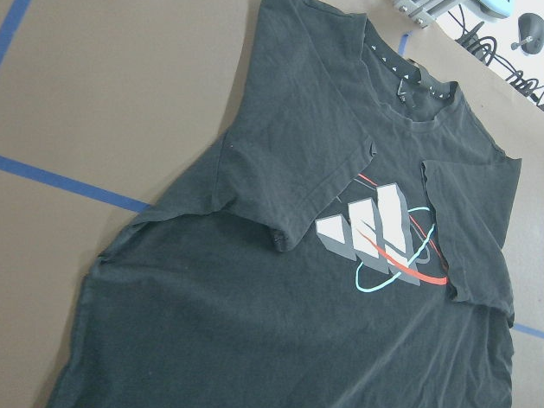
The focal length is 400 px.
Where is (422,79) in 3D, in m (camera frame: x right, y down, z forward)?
(0.199, -0.164, 0.530)

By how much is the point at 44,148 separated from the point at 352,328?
335mm

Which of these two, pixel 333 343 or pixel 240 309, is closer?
pixel 240 309

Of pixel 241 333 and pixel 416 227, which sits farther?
pixel 416 227

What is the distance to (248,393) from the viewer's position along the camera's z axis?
14.13 inches

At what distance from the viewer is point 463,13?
0.783 m

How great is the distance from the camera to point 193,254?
1.168ft

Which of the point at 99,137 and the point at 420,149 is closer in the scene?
the point at 99,137

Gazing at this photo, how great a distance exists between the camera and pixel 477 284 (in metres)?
0.524

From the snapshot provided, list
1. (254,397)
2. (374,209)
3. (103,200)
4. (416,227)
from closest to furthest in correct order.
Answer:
(103,200) → (254,397) → (374,209) → (416,227)

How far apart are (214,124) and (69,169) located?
0.442ft

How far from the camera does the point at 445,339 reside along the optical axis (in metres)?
0.500

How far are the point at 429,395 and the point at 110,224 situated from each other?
407 mm

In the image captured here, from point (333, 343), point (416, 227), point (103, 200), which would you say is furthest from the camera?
point (416, 227)

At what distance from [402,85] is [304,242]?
0.268m

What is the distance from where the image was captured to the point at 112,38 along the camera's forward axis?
34.9cm

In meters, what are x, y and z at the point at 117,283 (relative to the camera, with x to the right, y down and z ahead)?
(-0.122, 0.063, 0.318)

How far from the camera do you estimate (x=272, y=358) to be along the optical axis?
37.5 cm

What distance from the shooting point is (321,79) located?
1.512 ft

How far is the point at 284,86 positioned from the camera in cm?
43.1

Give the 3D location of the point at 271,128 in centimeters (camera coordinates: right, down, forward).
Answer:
(-0.1, -7.8, 41.3)

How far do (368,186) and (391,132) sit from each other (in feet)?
0.276

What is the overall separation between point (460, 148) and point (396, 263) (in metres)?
0.215
